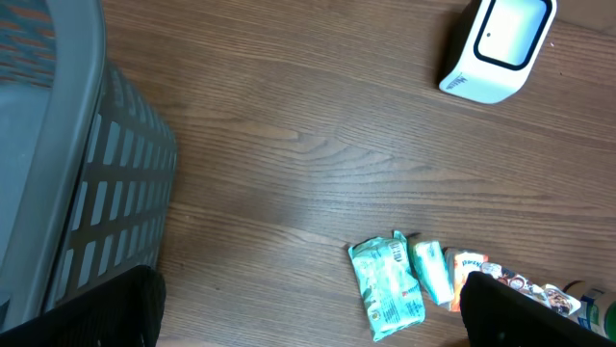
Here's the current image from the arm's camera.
gripper lateral delta to the grey basket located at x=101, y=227 = Left: 12.6cm
remaining stroke from the fingertips to the grey basket = 8.3cm
